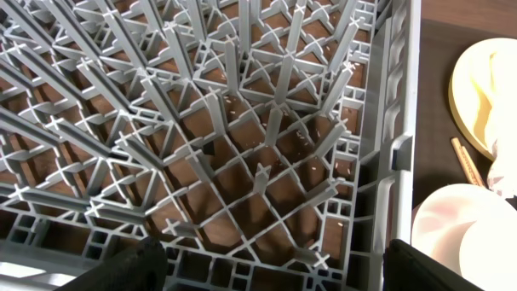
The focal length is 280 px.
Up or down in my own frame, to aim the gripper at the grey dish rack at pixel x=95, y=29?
up
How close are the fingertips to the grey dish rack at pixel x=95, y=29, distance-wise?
36.4 centimetres
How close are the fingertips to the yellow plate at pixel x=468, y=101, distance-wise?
35.3 centimetres
